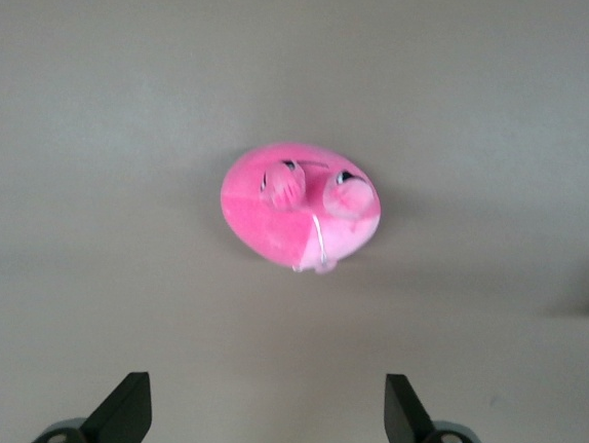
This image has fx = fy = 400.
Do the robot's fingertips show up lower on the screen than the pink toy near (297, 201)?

yes

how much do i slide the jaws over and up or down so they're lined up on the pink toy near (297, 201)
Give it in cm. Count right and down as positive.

1.4, -8.6

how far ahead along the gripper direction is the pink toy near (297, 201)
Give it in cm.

23.3

